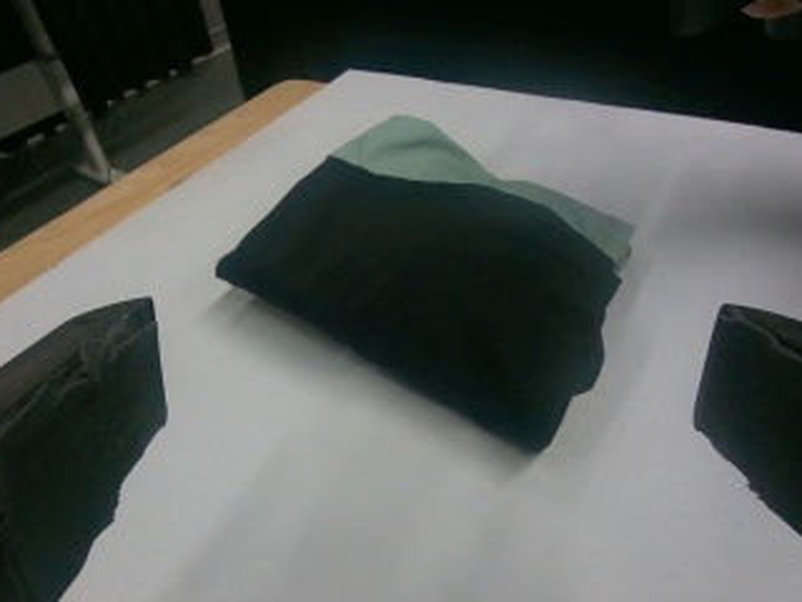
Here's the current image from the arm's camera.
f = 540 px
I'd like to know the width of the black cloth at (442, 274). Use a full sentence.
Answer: The width of the black cloth at (442, 274) is 4.4 in.
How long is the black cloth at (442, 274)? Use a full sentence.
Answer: The length of the black cloth at (442, 274) is about 7.8 in.
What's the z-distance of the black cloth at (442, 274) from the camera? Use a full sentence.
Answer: The black cloth at (442, 274) is at a depth of 10.6 in.
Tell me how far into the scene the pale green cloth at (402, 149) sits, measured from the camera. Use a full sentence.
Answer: From the viewpoint of this photo, the pale green cloth at (402, 149) is 13.4 in away.
